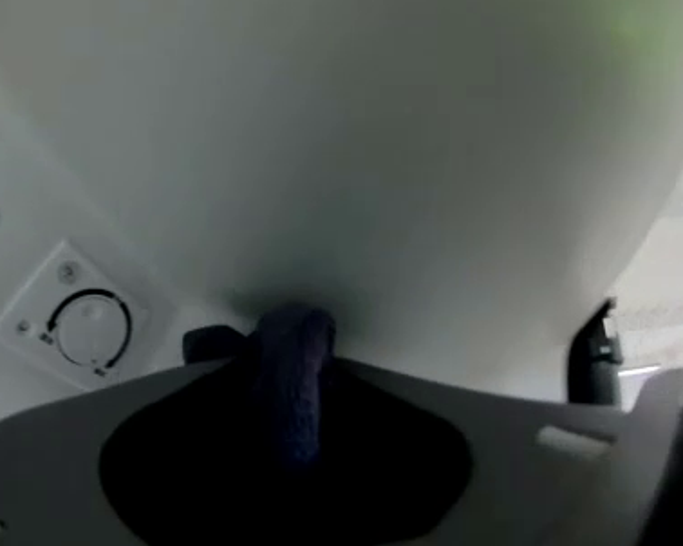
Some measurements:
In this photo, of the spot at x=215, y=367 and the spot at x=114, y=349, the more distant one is the spot at x=114, y=349.
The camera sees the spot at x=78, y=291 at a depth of 95 millimetres.
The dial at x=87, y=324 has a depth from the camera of 102 millimetres.
